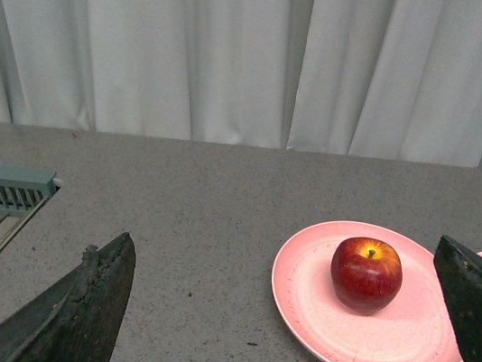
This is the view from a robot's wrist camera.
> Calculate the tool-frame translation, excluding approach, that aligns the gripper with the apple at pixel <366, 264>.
116 millimeters right, then 203 millimeters down
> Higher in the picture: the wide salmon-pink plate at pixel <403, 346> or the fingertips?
the fingertips
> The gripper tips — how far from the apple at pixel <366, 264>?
313 millimeters
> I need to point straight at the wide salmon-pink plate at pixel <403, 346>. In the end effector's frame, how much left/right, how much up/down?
154 millimeters right, then 276 millimeters down
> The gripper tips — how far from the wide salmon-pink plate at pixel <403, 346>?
355 millimeters
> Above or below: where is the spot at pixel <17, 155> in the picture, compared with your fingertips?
above
